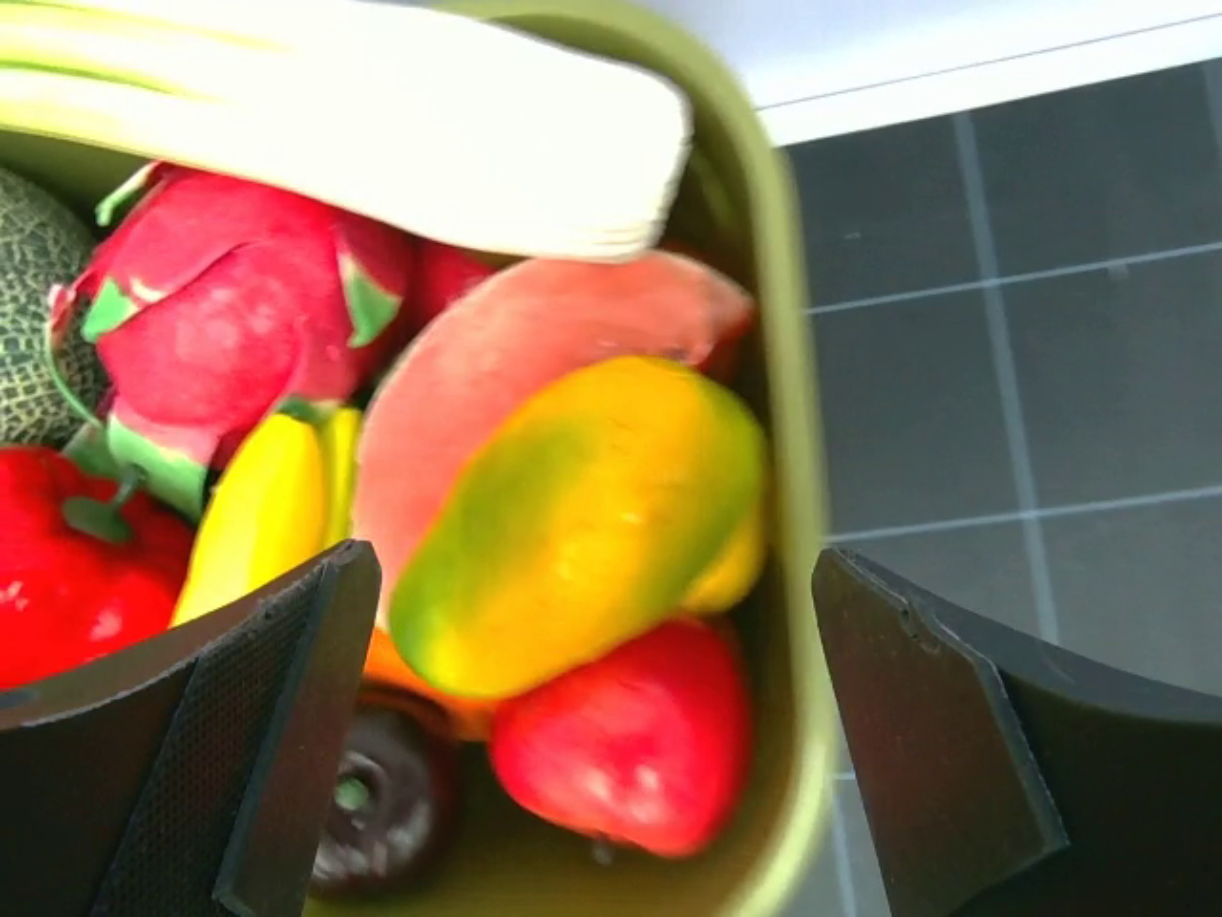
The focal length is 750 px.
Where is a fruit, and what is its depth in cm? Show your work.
Position in the image: (625, 753)
Edges: (531, 811), (747, 705)
Size in the image = sqrt((747 - 531)^2 + (811 - 705)^2) = 241 px
Real size: about 6.8 cm
Distance = focal length * real size / size in the image = 750 * 6.8 / 241 = 21.2 cm
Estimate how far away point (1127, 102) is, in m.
0.336
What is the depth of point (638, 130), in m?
0.195
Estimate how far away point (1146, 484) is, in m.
0.328
